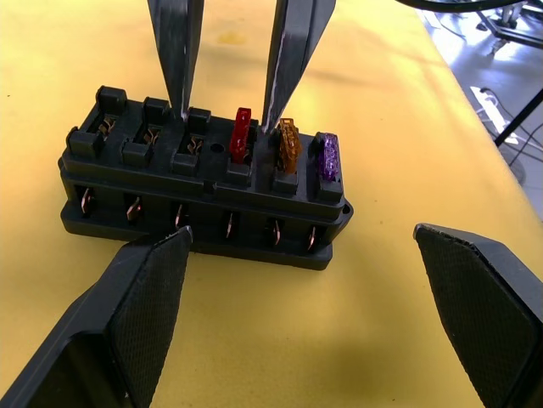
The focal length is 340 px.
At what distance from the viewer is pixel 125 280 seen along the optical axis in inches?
2.55

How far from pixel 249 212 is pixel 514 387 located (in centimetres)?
7.7

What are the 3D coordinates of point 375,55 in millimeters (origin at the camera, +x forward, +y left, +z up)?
(243, -75, 108)

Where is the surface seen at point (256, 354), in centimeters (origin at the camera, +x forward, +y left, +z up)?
(9.9, 0.5, -4.4)

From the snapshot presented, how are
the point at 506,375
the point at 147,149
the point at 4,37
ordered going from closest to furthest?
the point at 506,375 < the point at 147,149 < the point at 4,37

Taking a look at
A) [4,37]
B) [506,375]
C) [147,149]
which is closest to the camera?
[506,375]

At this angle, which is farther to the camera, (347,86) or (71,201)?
(347,86)

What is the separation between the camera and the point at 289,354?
0.100 meters

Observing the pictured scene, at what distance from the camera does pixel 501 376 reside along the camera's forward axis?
6.4 cm

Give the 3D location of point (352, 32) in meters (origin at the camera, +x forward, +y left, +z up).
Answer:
(0.260, -0.063, 0.134)

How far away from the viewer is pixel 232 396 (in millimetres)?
91

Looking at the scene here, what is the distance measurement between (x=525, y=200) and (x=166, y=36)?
0.599 ft

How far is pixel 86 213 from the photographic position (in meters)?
0.109

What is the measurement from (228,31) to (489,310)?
22.2cm

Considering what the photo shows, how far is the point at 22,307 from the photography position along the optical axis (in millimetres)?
95

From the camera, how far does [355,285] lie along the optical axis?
4.70 inches

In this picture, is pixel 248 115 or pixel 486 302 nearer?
pixel 486 302

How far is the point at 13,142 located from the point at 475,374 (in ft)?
0.562

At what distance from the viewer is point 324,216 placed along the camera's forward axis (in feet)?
0.365

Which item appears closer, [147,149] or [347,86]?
[147,149]

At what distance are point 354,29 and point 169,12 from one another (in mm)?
213

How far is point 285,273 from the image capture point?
118 millimetres

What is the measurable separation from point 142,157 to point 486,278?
93 millimetres
